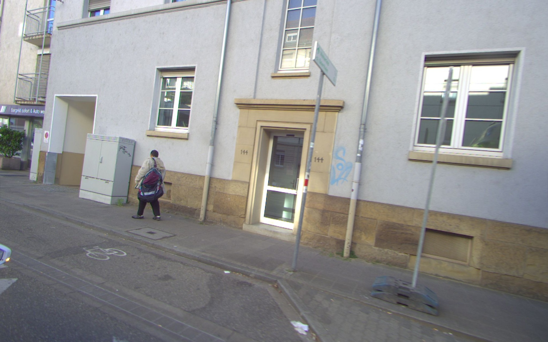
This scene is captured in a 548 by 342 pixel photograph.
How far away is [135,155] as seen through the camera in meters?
8.21

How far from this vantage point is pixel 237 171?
6759 millimetres

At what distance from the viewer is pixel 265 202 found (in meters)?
6.95

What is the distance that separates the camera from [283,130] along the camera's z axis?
641cm

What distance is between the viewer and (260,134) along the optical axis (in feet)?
21.5

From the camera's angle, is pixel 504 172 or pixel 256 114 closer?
pixel 504 172

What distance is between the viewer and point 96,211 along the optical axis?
6.96 meters

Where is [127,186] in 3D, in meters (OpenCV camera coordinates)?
(-4.26, 0.23, 8.13)

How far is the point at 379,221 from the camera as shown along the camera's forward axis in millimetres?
5380

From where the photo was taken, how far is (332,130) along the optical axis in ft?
19.1

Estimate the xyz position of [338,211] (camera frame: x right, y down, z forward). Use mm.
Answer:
(1278, 642, 5685)

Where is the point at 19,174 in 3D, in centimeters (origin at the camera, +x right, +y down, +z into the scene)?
(-1099, -17, 1210)

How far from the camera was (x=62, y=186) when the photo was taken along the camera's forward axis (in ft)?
34.1

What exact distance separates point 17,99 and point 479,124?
18.5 meters

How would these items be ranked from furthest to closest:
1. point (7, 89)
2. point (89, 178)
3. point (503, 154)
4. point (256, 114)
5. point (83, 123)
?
point (7, 89)
point (83, 123)
point (89, 178)
point (256, 114)
point (503, 154)

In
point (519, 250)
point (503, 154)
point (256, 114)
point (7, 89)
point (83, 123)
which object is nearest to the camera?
point (519, 250)

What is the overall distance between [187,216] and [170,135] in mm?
2148

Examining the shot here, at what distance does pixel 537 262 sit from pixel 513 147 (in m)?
1.79

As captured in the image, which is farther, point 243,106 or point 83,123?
point 83,123

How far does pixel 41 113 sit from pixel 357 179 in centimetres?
1343

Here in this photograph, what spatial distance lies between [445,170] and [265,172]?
12.3 ft

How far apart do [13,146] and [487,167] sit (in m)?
17.0

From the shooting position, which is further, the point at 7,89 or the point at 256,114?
the point at 7,89
